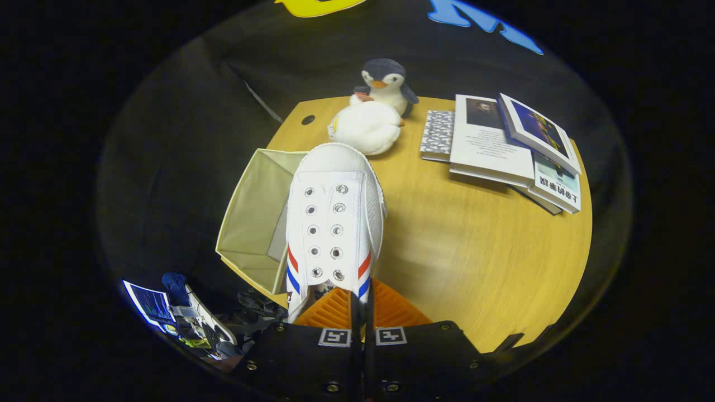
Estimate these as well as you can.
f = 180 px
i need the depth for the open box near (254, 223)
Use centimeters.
39.4 cm.
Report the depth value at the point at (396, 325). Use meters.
0.076 m.
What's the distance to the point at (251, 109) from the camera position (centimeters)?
74.4 cm.
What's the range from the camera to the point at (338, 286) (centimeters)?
11.8 cm.
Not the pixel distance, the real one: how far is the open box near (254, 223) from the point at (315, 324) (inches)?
15.8 in.
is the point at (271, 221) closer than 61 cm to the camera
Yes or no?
Yes.
